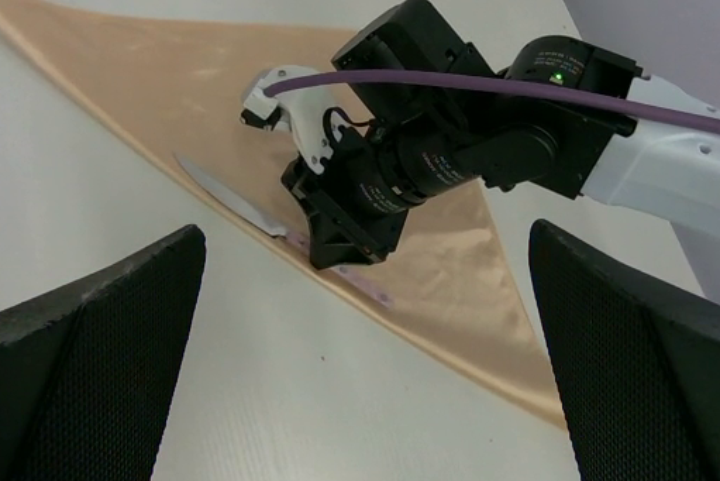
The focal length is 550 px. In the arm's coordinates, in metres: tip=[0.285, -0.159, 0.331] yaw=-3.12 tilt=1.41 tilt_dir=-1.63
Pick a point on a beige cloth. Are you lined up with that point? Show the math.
Beige cloth: pixel (164, 83)
Going straight down, the gripper lands at: (165, 376)
Gap right in the image ≈ -0.043 m
Gap up in the image ≈ 0.240 m
Image right, in the arm's axes = (cos(yaw), sin(yaw)) = (cos(-3.12), sin(-3.12)) = (-1.000, -0.022)
Image up, in the arm's axes = (-sin(yaw), cos(yaw)) = (0.022, -1.000)
Move = gap right × image right + gap up × image up = -0.043 × (-1.000, -0.022) + 0.240 × (0.022, -1.000) = (0.048, -0.239) m
New position = tip + move = (0.285, -0.159) + (0.048, -0.239) = (0.333, -0.398) m
Distance to move = √(0.048² + (-0.239)²) = 0.244 m
Lined up (within 0.02 m)? 0.244 ≥ 0.02, so no
